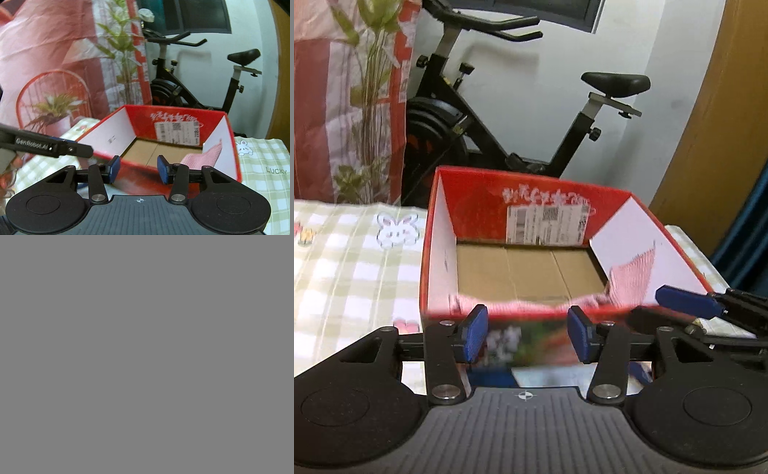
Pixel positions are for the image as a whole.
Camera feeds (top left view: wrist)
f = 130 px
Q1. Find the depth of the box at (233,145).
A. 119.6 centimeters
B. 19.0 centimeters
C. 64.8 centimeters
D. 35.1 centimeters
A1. B.

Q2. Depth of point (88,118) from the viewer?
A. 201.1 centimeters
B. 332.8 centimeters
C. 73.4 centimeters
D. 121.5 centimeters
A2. C.

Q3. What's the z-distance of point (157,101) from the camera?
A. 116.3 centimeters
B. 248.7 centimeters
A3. A.

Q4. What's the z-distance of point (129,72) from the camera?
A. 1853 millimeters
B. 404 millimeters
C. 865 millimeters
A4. C.

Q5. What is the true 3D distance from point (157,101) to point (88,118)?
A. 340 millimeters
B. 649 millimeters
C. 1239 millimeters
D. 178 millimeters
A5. B.

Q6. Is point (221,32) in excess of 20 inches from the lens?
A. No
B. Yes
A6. B.

